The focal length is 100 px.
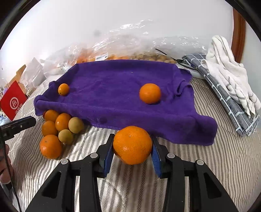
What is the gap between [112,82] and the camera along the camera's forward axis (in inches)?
9.56

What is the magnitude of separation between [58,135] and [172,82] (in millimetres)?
251

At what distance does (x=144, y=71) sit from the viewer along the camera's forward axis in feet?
0.881

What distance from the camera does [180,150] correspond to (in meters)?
0.124

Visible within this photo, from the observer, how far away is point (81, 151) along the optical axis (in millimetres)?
128

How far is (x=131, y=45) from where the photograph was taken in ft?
1.030

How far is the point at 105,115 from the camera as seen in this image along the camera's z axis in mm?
136

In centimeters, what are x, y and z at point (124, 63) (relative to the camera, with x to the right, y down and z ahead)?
(-2.2, -14.2, 27.5)

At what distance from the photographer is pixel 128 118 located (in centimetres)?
13.2

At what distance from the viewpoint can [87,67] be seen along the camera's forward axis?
0.950ft

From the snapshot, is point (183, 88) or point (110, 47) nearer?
point (183, 88)

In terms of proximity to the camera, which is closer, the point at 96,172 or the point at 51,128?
the point at 96,172

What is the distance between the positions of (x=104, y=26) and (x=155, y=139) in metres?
0.464

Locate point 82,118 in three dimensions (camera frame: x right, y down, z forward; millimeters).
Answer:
(-82, 12, 150)

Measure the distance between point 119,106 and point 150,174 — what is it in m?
0.127

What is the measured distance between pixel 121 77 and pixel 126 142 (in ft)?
0.666

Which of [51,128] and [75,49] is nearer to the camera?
[51,128]
